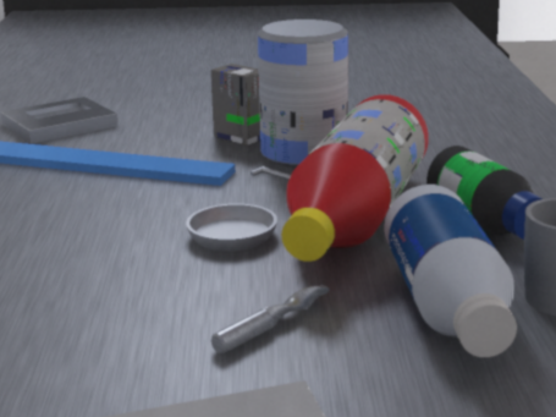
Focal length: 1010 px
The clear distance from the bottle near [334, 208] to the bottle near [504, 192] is 0.011m.
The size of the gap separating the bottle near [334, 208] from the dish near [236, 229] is 0.014m.
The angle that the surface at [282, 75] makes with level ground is 90 degrees.
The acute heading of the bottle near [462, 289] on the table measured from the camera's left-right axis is 85 degrees.
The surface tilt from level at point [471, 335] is 90 degrees.
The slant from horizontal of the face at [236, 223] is 2 degrees.
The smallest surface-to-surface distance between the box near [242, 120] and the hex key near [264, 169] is 0.065m.
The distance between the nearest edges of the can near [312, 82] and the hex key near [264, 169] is 0.014m.
